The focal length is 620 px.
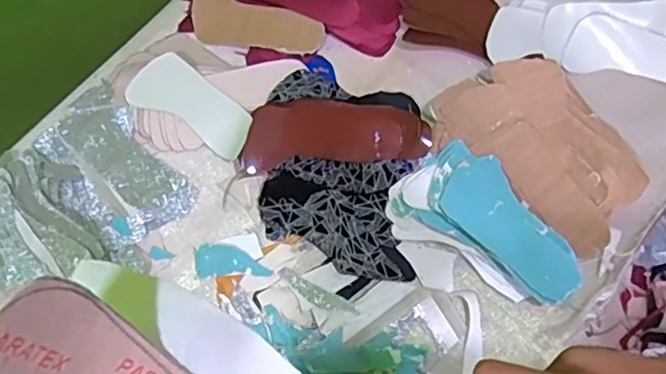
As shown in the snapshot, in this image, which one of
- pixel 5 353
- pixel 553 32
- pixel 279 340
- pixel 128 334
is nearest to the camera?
pixel 5 353

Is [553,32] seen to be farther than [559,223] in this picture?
Yes

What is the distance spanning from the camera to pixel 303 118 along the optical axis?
26.58 inches

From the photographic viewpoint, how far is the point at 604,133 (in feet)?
2.150

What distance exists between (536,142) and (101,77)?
50.2 centimetres

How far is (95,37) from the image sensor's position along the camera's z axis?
46.96 inches

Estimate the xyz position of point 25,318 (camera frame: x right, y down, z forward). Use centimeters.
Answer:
(-9.5, 4.0, 19.1)

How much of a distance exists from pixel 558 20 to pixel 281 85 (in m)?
0.331

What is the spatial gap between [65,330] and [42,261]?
1.561 feet

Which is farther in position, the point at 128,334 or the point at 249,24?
the point at 249,24

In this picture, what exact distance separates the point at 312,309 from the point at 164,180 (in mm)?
218

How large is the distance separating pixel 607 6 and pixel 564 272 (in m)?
0.309

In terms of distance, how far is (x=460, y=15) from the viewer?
0.729 metres

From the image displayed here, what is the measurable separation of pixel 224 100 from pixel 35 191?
8.74 inches

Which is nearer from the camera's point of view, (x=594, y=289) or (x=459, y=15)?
(x=594, y=289)

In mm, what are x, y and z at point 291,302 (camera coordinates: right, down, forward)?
(-42, 119, 635)

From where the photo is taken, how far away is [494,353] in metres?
0.621

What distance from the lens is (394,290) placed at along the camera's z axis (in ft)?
2.076

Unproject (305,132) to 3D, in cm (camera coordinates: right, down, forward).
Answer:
(-3.0, -5.9, 67.5)

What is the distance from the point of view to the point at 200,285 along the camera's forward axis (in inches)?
25.36

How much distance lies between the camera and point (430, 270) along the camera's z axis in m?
0.651

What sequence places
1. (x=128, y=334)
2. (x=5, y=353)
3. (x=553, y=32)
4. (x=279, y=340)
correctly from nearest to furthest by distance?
(x=5, y=353) < (x=128, y=334) < (x=279, y=340) < (x=553, y=32)

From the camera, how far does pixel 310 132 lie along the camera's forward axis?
2.215ft
